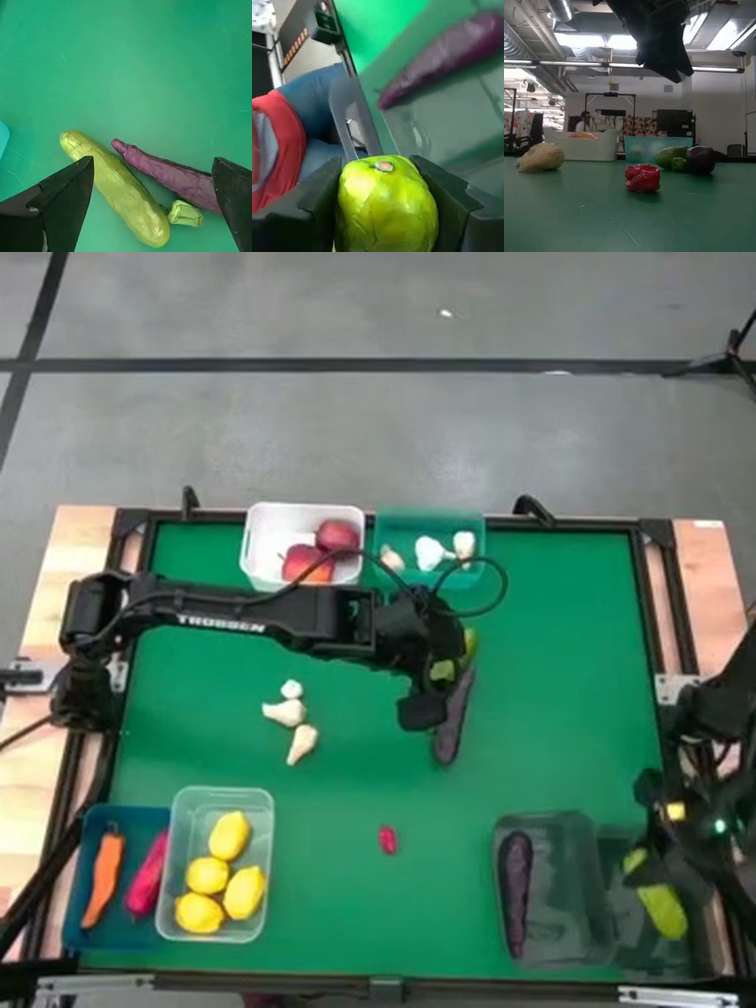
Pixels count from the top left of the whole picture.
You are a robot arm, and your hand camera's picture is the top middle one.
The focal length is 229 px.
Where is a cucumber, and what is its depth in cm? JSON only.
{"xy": [386, 203], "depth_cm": 7.3}
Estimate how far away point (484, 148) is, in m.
0.23
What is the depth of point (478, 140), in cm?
23.4
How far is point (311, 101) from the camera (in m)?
0.79
